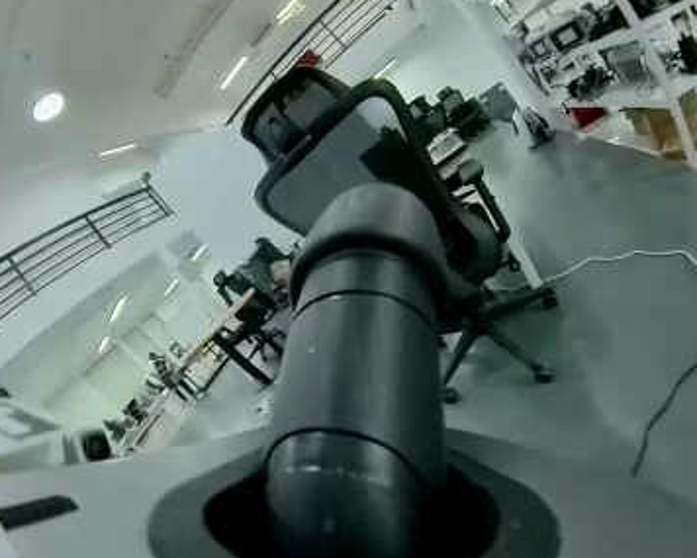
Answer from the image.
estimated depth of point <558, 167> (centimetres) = 205.7
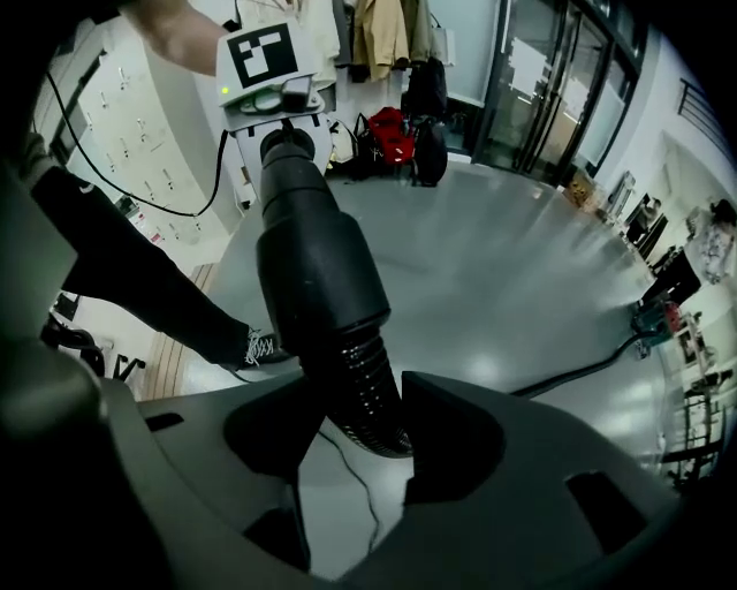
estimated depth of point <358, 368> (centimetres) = 6.7
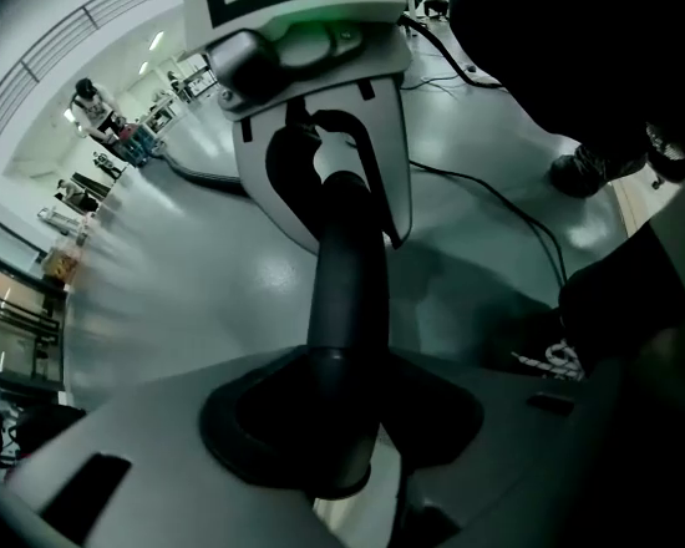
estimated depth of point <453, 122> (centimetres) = 33.6
